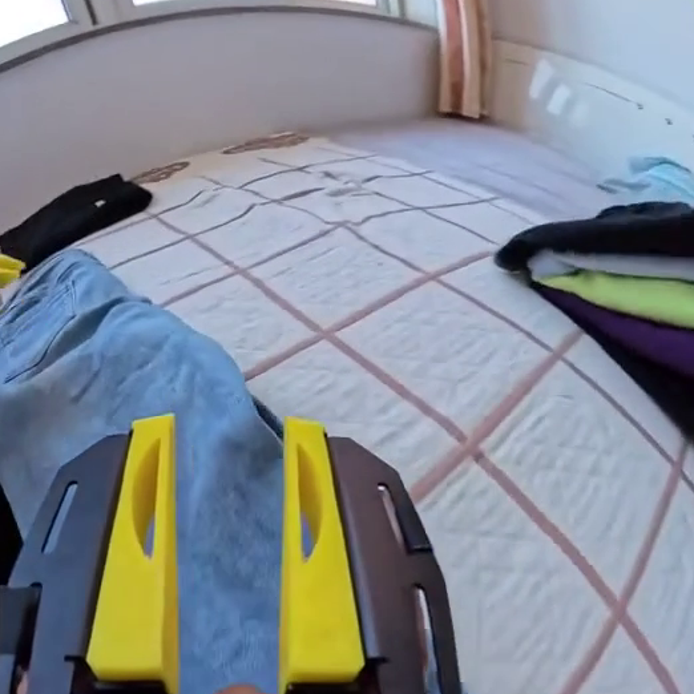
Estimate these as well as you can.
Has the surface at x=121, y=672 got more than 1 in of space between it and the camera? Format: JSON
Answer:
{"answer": true}
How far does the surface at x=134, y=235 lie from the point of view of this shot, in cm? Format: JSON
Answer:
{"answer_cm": 55.0}
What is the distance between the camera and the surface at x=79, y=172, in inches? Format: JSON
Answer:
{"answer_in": 31.2}
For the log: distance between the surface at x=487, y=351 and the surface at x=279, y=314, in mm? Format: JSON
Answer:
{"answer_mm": 195}
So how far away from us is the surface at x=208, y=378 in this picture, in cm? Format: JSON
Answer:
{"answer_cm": 21.8}
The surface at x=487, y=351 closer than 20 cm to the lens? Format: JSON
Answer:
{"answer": false}
